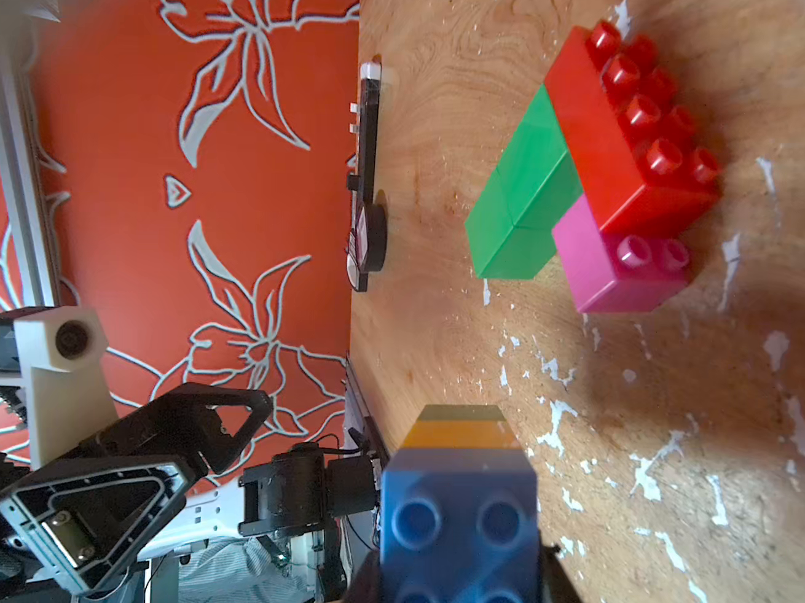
If this photo were flipped top-to-bottom, on which side of centre would the long red studded plastic brick seen at (651, 179) be: left or right?
Answer: Right.
What sign is the green brick seen at (536, 169)'s horizontal offset from centre if rightward counts as positive, negative or positive?
Answer: Positive.
